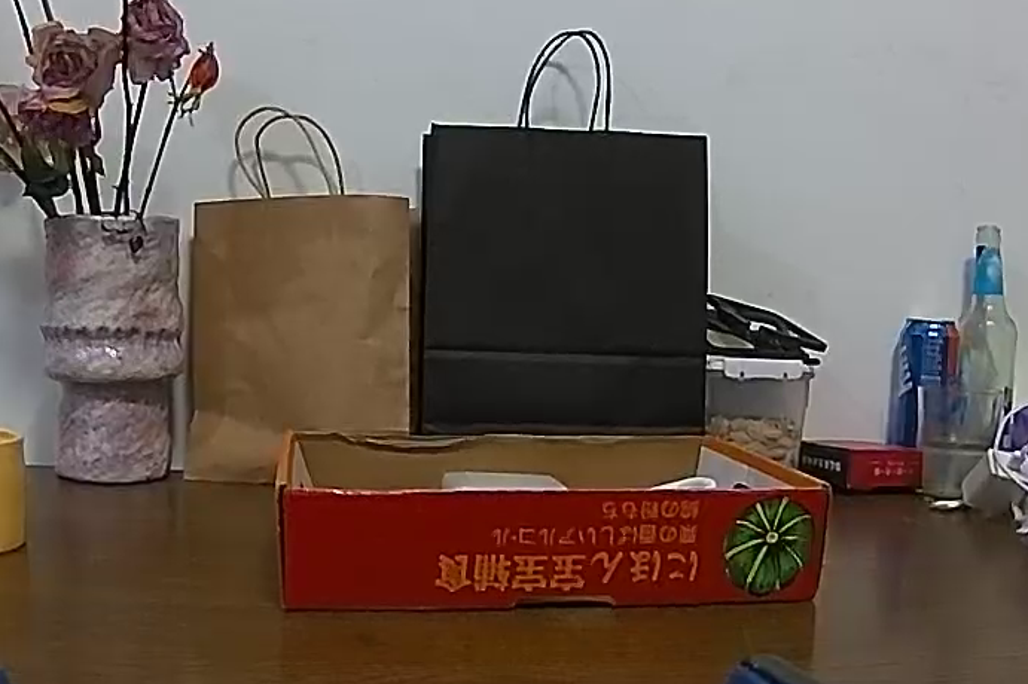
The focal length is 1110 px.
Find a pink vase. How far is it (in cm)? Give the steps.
Location: (109, 323)
Opposite edges: (46, 347), (182, 347)
Size in pixels = 182 - 46 = 136 px
True size ≈ 12.3 cm
Distance = focal length · true size / size in pixels = 1110 · 12.3 / 136 = 100.4 cm
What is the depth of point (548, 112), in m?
1.053
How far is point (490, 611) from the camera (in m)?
0.618
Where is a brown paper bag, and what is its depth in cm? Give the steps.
Location: (299, 283)
Opposite edges: (191, 293), (410, 299)
Size in pixels = √((410 - 191)² + (299 - 293)²) = 219 px
True size ≈ 20.9 cm
Distance = focal length · true size / size in pixels = 1110 · 20.9 / 219 = 105.9 cm
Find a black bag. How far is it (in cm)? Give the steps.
Location: (564, 250)
Opposite edges: (421, 231), (707, 231)
Size in pixels = 707 - 421 = 286 px
True size ≈ 25.6 cm
Distance = focal length · true size / size in pixels = 1110 · 25.6 / 286 = 99.4 cm
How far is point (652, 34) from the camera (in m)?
1.046
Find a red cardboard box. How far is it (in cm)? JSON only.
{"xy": [374, 531], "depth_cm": 61.3}
